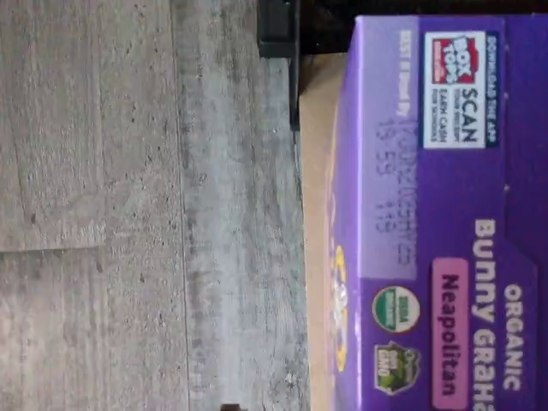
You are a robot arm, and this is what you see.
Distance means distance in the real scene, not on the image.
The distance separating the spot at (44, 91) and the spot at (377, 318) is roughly 35.9 centimetres.
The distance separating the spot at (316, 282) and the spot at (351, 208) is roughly 19.6 centimetres.
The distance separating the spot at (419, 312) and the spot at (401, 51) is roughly 5.5 centimetres.
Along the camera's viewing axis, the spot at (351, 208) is 11.8 centimetres out.
